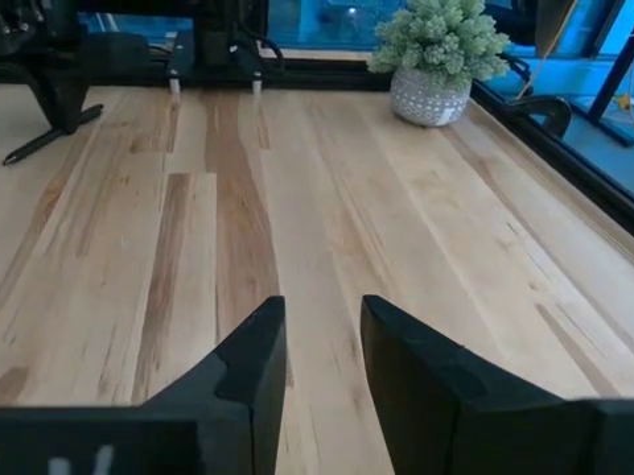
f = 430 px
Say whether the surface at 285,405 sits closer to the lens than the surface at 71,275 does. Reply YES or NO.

YES

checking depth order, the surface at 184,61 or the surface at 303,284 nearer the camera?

the surface at 303,284

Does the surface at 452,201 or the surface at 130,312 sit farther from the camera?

the surface at 452,201

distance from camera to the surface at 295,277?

0.302m

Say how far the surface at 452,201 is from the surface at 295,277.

0.182m

